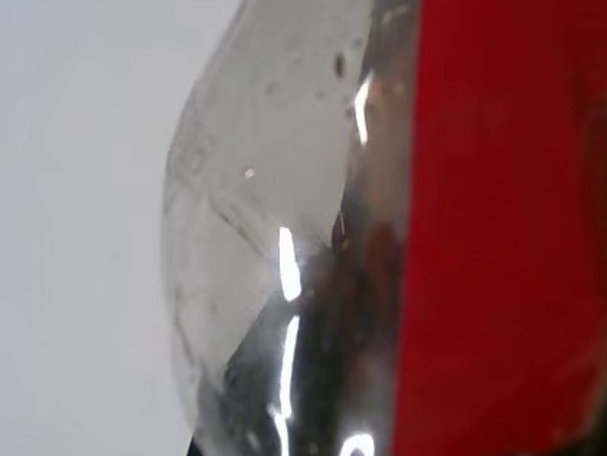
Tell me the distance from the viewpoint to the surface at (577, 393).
The surface at (577, 393) sits about 11.0 cm away.
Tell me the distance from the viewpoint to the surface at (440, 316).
The surface at (440, 316) sits about 15.2 cm away.
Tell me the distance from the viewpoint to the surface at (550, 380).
The surface at (550, 380) sits about 13.1 cm away.
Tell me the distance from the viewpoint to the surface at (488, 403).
The surface at (488, 403) sits about 11.5 cm away.
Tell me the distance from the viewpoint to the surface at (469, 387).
The surface at (469, 387) sits about 12.6 cm away.
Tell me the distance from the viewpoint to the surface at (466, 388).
The surface at (466, 388) sits about 12.6 cm away.
